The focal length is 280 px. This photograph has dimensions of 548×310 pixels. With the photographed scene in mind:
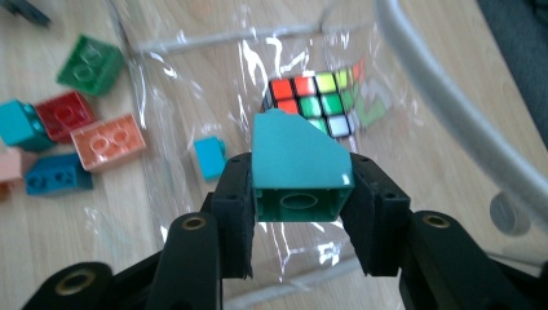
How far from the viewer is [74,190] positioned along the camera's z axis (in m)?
0.216

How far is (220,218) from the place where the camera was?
7.0 centimetres

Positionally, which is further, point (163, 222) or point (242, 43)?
point (242, 43)

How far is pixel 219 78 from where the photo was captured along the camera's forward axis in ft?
0.887

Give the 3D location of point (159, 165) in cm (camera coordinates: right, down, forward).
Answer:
(-9.8, 0.9, 24.3)

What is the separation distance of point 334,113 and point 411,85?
14.5 cm

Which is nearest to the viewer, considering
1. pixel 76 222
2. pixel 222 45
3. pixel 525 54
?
pixel 76 222

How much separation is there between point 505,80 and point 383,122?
0.587 ft

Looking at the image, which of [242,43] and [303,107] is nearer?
[303,107]

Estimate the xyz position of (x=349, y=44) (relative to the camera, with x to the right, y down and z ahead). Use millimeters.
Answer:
(83, -122, 306)

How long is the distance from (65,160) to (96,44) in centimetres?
10.1

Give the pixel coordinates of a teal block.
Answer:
(297,169)

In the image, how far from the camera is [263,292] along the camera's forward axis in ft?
0.760

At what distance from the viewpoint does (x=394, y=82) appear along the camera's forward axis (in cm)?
30.6

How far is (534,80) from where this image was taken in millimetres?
1204

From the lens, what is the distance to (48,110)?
217 mm

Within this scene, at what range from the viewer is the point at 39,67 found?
9.61 inches

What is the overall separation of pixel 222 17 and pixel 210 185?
6.78 inches
